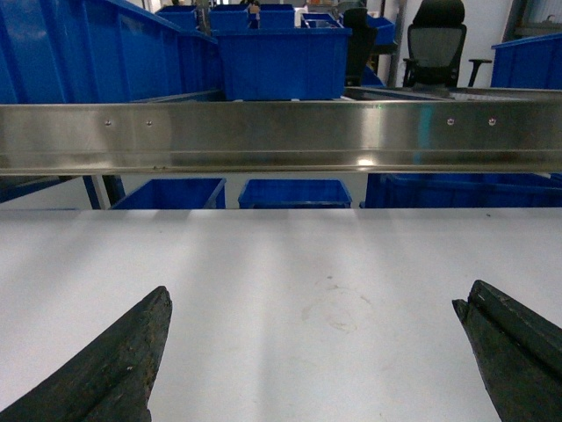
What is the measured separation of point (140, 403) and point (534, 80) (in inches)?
53.88

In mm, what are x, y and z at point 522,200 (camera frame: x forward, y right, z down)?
(854, 556, -46)

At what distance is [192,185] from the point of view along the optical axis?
1524 millimetres

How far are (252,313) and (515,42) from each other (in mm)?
1282

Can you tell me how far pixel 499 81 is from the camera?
126.1 centimetres

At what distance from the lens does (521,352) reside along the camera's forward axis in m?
0.081

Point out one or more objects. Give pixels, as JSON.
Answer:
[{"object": "black office chair", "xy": [437, 44]}]

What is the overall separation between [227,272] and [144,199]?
3.730ft

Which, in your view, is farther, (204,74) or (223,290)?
(204,74)

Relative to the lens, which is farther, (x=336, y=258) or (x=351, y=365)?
(x=336, y=258)

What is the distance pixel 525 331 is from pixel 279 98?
3.103 feet

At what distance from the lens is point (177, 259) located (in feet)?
1.535

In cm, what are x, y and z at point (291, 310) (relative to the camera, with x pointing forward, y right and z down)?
(38.6, 0.0, 9.9)

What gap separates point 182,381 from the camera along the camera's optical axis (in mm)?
311

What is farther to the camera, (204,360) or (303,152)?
(303,152)

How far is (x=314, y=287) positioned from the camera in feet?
1.372

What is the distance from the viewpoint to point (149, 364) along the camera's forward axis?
8.6cm

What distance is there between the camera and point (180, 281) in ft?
1.409
